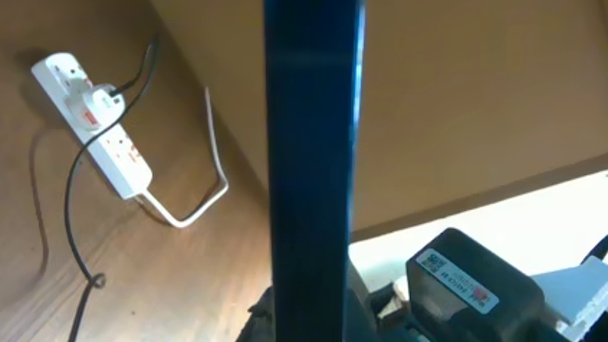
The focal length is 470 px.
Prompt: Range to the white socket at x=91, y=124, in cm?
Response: ~58.5 centimetres

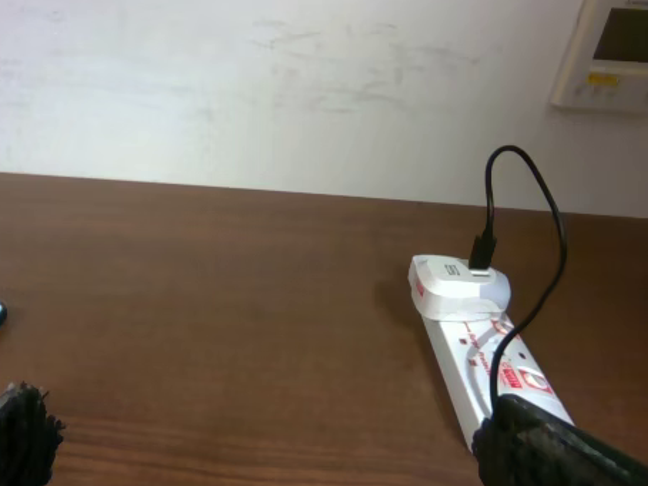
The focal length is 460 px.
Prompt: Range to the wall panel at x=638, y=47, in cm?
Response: ~56.9 centimetres

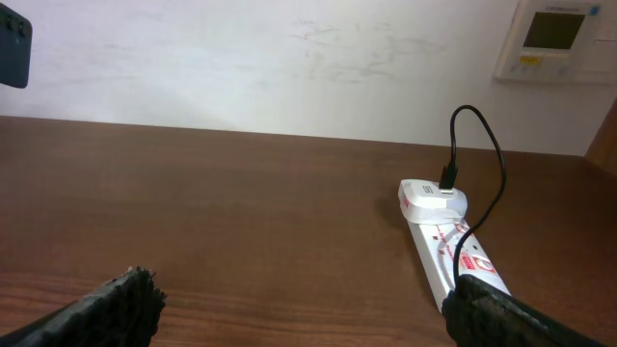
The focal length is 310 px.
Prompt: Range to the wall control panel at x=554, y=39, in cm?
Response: ~52.3 centimetres

